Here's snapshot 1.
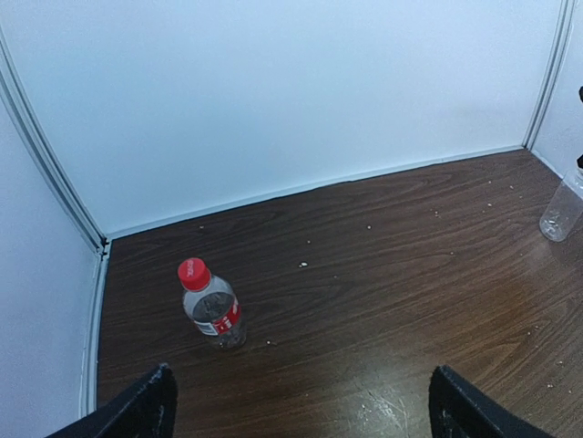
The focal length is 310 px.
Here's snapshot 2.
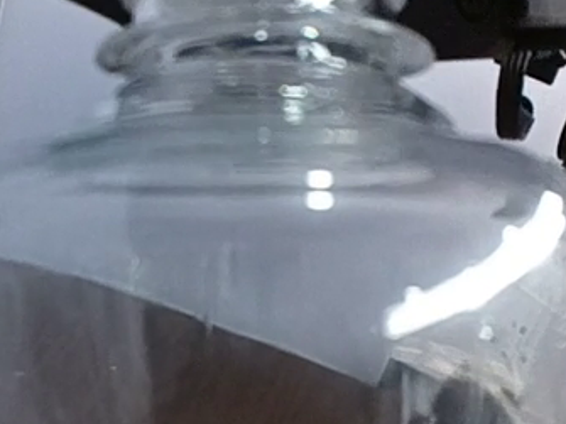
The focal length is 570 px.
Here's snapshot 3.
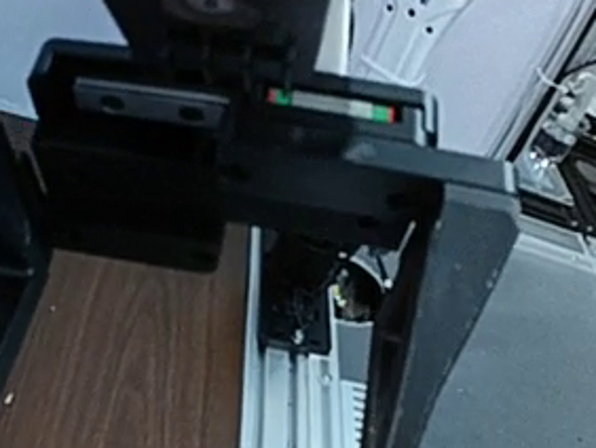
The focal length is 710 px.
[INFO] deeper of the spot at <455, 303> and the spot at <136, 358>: the spot at <136, 358>
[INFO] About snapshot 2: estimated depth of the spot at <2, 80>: 0.760 metres
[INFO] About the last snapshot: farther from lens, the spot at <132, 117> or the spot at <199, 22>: the spot at <132, 117>
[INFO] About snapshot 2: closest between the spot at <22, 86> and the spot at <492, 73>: the spot at <492, 73>
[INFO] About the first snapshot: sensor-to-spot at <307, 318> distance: 0.423 metres
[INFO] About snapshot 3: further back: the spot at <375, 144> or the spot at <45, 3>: the spot at <45, 3>
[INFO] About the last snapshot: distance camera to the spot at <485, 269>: 0.152 metres
